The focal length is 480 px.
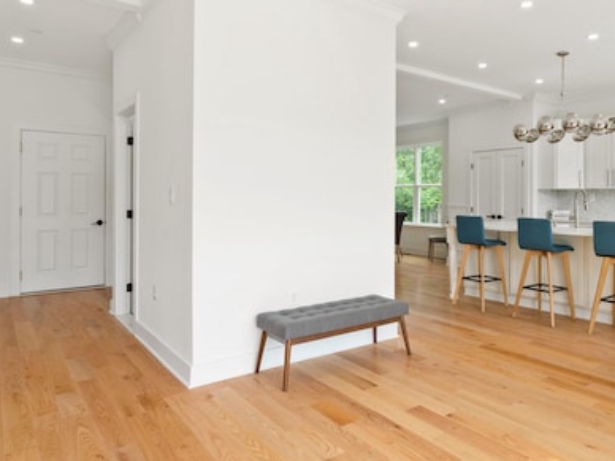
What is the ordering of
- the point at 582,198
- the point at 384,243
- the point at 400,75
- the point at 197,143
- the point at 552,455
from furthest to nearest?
the point at 582,198 > the point at 400,75 > the point at 384,243 > the point at 197,143 > the point at 552,455

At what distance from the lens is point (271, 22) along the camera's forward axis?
11.3 feet

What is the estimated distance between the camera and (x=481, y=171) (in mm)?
7871

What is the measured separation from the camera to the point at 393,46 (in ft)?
13.3

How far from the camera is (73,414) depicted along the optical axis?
116 inches

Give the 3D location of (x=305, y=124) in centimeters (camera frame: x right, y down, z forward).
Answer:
(0, -81, 363)

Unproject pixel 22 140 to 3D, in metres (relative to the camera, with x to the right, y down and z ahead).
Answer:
(-3.37, -1.11, 6.23)

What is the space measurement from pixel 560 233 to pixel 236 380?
3361 mm

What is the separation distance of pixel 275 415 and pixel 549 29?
13.8ft

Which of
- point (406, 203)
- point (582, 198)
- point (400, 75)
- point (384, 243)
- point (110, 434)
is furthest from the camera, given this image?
point (406, 203)

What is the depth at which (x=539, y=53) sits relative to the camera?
5020mm

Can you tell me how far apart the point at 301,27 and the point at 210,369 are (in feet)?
8.30

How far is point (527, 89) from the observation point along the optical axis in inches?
265

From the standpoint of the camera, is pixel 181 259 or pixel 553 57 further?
pixel 553 57

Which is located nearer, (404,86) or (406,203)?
(404,86)

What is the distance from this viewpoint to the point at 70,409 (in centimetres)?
301

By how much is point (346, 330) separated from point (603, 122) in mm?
3389

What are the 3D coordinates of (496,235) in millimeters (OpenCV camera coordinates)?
(2333, 56, 5587)

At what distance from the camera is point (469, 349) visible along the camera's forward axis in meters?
3.78

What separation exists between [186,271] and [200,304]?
0.25 m

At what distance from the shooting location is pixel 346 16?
3791 mm

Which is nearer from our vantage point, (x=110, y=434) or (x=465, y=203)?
(x=110, y=434)

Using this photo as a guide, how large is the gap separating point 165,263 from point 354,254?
1.45 m
